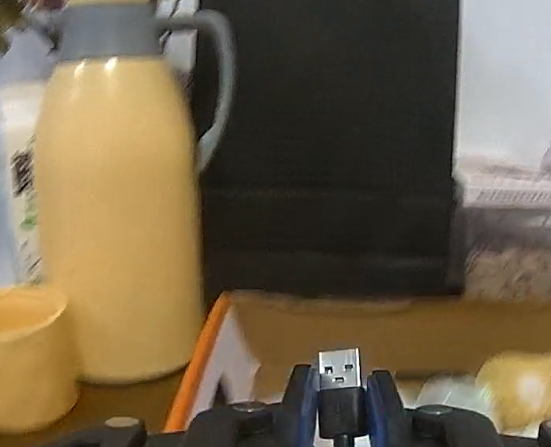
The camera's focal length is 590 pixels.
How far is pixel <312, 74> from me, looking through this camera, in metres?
0.539 metres.
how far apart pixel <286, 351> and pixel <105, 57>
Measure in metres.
0.265 metres.
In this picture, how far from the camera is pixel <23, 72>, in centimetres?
67.3 centimetres.
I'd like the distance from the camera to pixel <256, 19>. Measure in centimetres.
53.7 centimetres.
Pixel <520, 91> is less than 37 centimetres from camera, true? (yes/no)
No.
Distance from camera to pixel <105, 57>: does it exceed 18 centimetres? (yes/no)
Yes.
